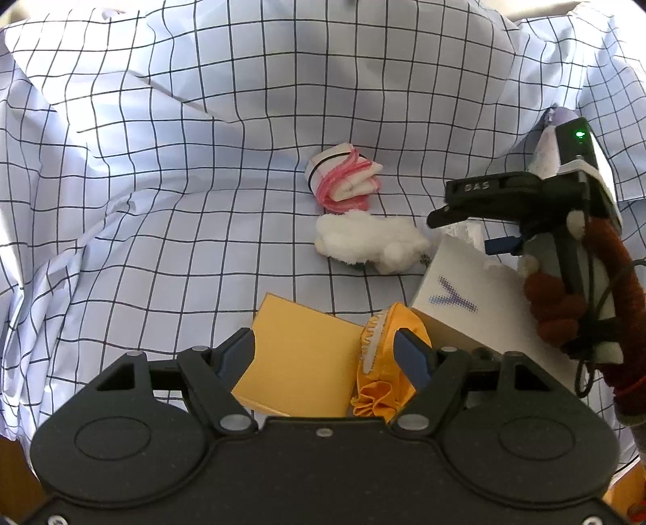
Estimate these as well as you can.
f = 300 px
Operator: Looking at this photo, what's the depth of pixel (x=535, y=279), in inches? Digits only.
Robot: 7.5
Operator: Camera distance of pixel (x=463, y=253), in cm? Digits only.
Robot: 24.7
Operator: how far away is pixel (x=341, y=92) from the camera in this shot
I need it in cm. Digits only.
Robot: 30.5
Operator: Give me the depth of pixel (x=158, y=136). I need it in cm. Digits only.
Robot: 27.4
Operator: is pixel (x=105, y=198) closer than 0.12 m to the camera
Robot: No.
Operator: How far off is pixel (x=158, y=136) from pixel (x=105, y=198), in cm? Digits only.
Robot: 10.1
